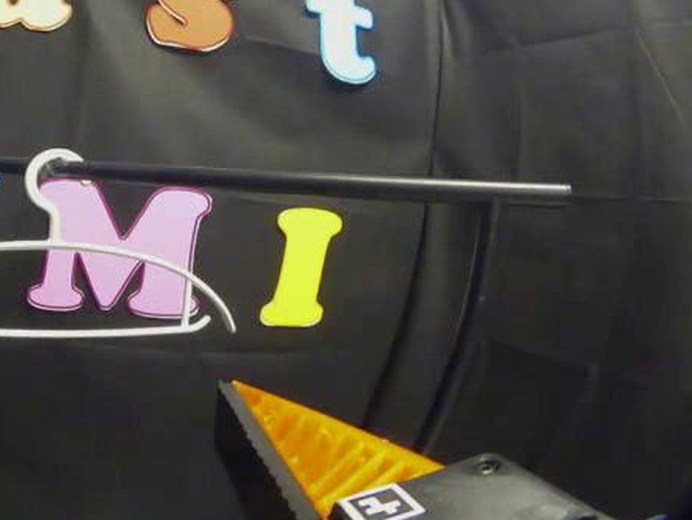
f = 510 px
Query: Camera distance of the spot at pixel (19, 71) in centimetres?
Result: 71.8cm
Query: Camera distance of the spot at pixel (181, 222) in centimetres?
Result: 93.6cm
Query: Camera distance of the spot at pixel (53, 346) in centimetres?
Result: 84.4cm
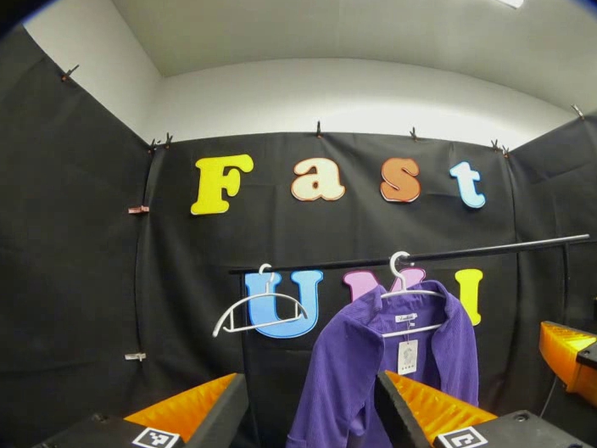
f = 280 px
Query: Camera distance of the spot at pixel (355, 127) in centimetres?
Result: 139.4cm
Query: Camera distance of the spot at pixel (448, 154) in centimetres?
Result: 126.1cm
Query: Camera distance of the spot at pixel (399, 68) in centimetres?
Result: 189.9cm
